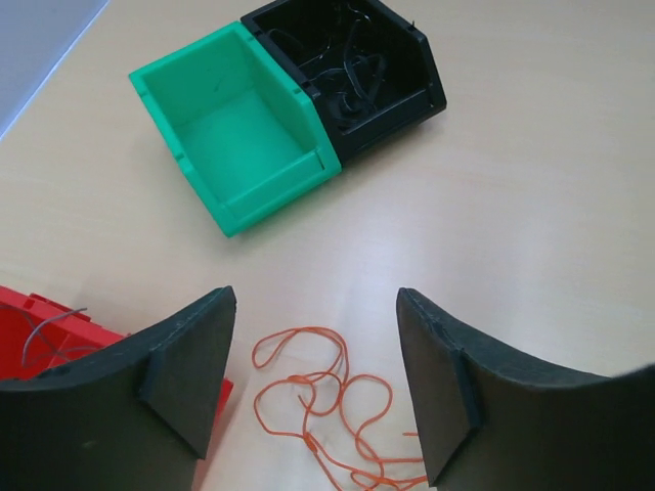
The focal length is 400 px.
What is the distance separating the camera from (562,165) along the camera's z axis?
14.59 inches

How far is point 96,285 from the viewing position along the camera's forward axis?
1.211ft

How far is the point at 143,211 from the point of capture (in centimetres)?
40.0

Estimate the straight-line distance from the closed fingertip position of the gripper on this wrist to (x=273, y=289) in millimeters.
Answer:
204

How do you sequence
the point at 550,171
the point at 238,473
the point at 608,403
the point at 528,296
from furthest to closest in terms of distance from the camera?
the point at 550,171
the point at 528,296
the point at 238,473
the point at 608,403

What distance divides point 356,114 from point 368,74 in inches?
1.61

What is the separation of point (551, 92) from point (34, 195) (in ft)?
1.82

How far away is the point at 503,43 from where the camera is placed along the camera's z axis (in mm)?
447

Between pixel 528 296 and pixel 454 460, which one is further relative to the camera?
pixel 528 296

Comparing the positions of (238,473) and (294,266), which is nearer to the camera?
(238,473)

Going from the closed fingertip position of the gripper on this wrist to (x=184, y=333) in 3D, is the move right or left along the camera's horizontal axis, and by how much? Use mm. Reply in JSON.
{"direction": "left", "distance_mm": 30}

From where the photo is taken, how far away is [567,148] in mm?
378

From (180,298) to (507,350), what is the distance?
1.046ft

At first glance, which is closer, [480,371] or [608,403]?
[608,403]

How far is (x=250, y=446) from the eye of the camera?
296mm

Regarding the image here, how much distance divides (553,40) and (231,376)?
483mm

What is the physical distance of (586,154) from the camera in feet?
1.22

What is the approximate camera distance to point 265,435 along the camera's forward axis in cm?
29.8

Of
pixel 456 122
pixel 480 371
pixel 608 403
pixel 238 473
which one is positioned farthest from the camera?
pixel 456 122

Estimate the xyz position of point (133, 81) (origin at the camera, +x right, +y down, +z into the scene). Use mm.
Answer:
(-181, -156, 365)

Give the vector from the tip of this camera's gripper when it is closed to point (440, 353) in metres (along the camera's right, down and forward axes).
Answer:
(0.031, 0.007, -0.058)

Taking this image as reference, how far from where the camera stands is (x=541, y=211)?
0.35 meters

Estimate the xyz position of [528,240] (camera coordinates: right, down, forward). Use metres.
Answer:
(0.170, -0.009, 0.342)

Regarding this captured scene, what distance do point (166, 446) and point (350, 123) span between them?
1.192 feet

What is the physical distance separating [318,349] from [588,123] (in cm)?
33.9

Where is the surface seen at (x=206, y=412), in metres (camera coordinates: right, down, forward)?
(-0.036, 0.047, 0.116)

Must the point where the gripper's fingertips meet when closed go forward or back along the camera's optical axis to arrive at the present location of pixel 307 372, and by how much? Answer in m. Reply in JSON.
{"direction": "forward", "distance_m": 0.165}
